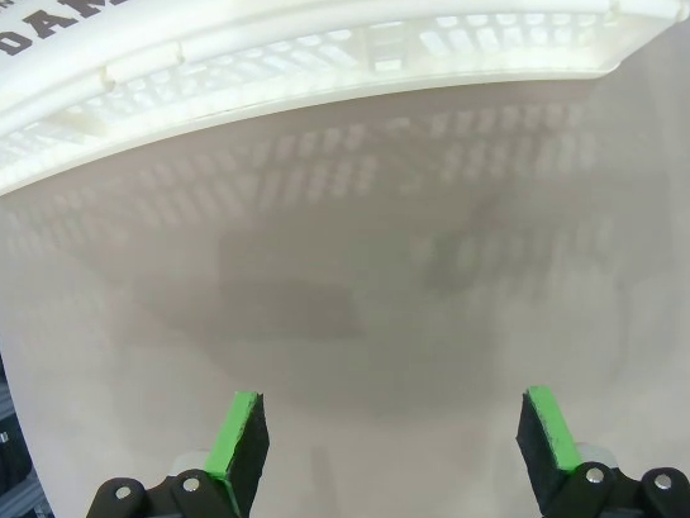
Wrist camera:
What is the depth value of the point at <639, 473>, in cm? 20.0 cm
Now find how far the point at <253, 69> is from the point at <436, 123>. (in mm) 86 mm
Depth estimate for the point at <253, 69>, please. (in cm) 16.4 cm
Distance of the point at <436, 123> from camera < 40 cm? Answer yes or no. yes
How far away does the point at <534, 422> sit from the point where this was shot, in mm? 114 mm
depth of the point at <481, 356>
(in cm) 20.7 cm
